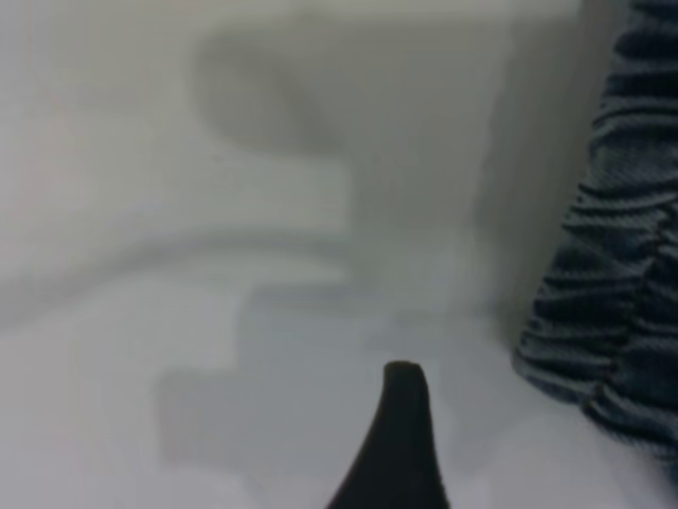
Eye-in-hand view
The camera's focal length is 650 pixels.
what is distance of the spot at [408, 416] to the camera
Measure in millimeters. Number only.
104

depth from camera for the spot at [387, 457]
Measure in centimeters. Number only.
9.3

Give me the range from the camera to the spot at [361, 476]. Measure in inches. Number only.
3.5

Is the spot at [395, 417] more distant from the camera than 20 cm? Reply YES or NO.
NO

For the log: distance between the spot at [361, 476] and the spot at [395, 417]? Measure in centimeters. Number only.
1.7

